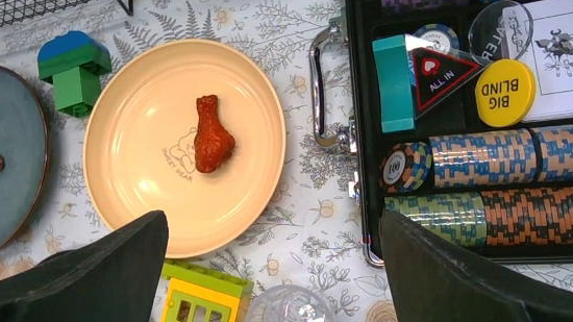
From the viewpoint of someone looking out from the camera, is the black case near [455, 116] on their left or right?
[A] left
[B] right
Answer:
[B]
Suppose someone pokes the yellow disc so it slides right in the picture; does it go toward the centre or away from the centre of the frame?
[A] toward the centre
[B] away from the centre
Answer:
[B]
